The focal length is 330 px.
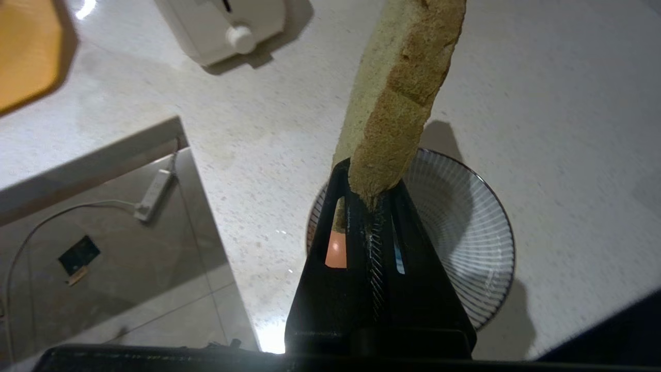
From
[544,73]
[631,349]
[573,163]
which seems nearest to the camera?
[631,349]

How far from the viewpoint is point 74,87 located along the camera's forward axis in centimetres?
44.4

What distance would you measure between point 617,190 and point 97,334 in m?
0.530

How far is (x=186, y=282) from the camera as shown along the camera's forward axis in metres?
0.325

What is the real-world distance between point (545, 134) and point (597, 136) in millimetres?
55

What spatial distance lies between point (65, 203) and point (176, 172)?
127mm

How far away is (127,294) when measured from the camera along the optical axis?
1.055 feet

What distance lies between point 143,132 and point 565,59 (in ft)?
1.732

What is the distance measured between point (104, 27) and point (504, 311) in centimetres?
63.6

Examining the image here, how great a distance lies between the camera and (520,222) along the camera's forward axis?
32.9cm

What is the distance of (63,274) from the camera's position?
0.334 metres

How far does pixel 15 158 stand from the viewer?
1.321 feet

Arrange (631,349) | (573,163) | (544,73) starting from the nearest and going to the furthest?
(631,349)
(573,163)
(544,73)

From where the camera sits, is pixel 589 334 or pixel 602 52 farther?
pixel 602 52

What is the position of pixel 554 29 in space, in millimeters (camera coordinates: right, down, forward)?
(286, -205, 422)

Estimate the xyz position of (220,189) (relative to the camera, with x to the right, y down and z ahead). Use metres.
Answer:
(-0.125, 0.001, 0.370)

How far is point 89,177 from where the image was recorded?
0.388 m

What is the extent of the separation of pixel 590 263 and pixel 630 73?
0.246 metres

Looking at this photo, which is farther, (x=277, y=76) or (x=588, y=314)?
(x=277, y=76)

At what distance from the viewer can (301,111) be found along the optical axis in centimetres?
40.2

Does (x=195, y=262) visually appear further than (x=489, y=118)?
No

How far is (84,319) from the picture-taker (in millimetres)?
314

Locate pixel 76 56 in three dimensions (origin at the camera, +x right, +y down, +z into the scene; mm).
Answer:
(-366, -189, 468)
